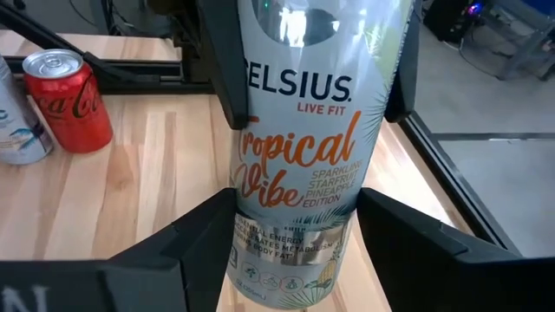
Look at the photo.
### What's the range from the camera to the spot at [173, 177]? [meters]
0.378

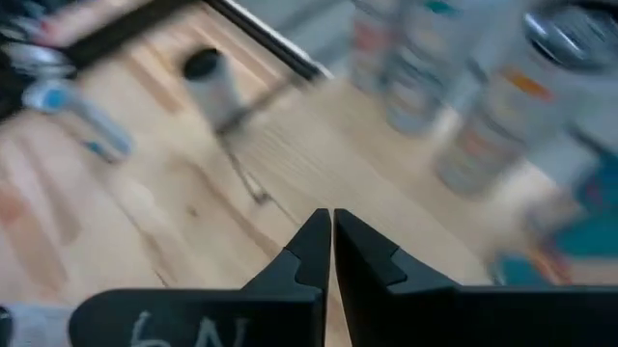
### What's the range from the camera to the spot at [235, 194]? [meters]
0.450

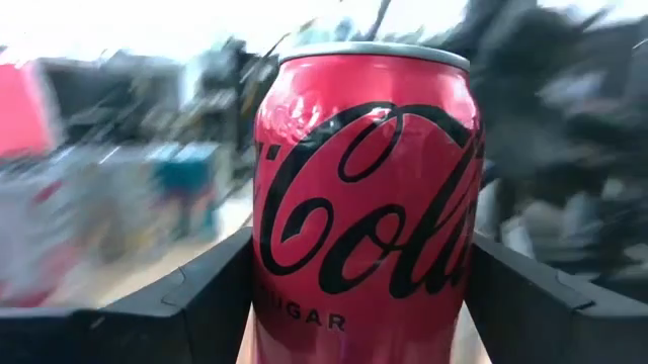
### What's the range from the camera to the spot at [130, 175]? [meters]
0.398

